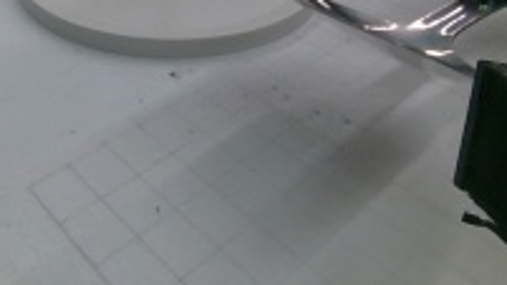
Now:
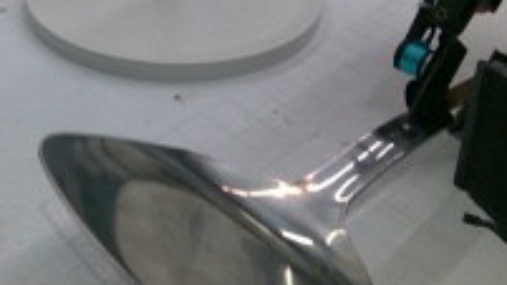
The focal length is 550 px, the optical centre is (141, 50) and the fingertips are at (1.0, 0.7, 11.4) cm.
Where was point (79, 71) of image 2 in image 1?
[71, 49]
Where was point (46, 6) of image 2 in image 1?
out of view
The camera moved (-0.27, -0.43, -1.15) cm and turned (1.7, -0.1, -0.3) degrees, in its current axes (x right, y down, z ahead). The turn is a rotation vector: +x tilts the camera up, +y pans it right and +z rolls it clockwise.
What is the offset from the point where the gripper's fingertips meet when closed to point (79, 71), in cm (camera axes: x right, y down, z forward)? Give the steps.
Same point in image 1: (71, 49)
Lens distortion: small
Corrected for the turn = (71, 49) rotated by (-1.7, 0.1, 0.3) degrees = (72, 65)
Parallax in x = 72 - 79 = -7 px, too small to triangulate
Depth by eye ~ 32.3 cm
Right of the camera = (x - centre x) * depth / focal length = (79 - 141) * 32.3 / 550 = -3.6 cm
Down from the camera = (y - centre y) * depth / focal length = (71 - 50) * 32.3 / 550 = 1.2 cm
From the fingertips = (right, down, depth) - fingertips = (-3.6, 1.2, 32.3) - (1.0, 0.7, 11.4) = (-4.6, 0.5, 20.9) cm
Would the fingertips close on that exact spot? no
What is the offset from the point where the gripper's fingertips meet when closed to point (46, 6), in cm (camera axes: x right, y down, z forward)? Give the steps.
Same point in image 1: out of view, so can't triangulate
Depth by eye ~ 36.7 cm
Right of the camera = (x - centre x) * depth / focal length = (46 - 141) * 36.7 / 550 = -6.3 cm
Down from the camera = (y - centre y) * depth / focal length = (6 - 50) * 36.7 / 550 = -2.9 cm
From the fingertips = (right, down, depth) - fingertips = (-6.3, -2.9, 36.7) - (1.0, 0.7, 11.4) = (-7.3, -3.6, 25.3) cm
Would the fingertips close on that exact spot? no
